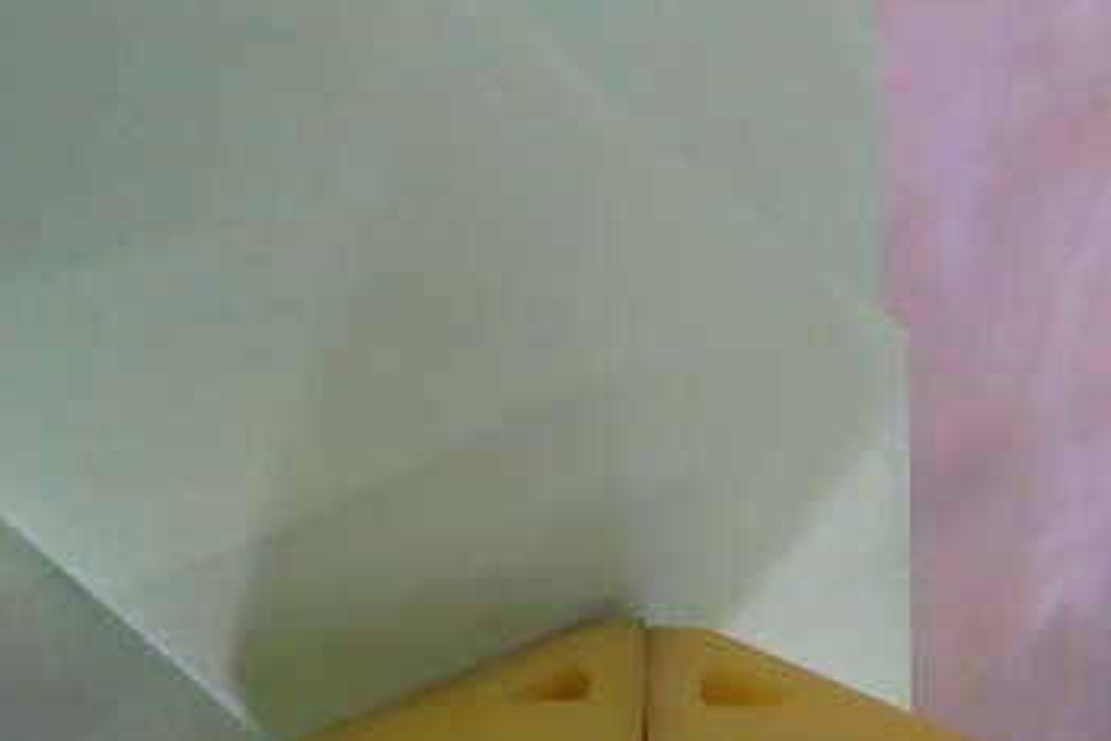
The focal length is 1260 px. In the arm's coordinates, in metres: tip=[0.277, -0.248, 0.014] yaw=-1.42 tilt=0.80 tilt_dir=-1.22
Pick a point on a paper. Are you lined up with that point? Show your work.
Paper: pixel (272, 94)
Spot straight below the gripper: (631, 681)
Error right in the picture ≈ -0.025 m
Error up in the picture ≈ 0.049 m
Picture right, in the arm's axes = (cos(yaw), sin(yaw)) = (cos(-1.42), sin(-1.42)) = (0.150, -0.989)
Picture up, in the arm's axes = (-sin(yaw), cos(yaw)) = (0.989, 0.150)
Move = error right * picture right + error up * picture up = -0.025 * (0.150, -0.989) + 0.049 * (0.989, 0.150) = (0.045, 0.032) m
Goal = tip + move = (0.277, -0.248) + (0.045, 0.032) = (0.322, -0.216) m
Distance to move = sqrt(0.045^2 + 0.032^2) = 0.055 m
Lined up (within 0.02 m)? 0.055 >= 0.02, so no
